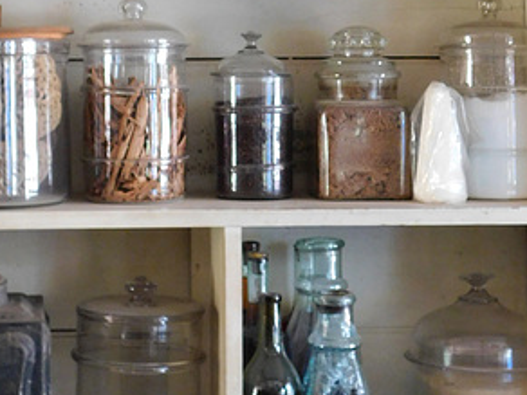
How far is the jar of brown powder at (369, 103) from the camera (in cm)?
153.9
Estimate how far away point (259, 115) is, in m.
1.562
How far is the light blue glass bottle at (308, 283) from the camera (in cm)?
158.9
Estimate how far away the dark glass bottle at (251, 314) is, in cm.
155.3
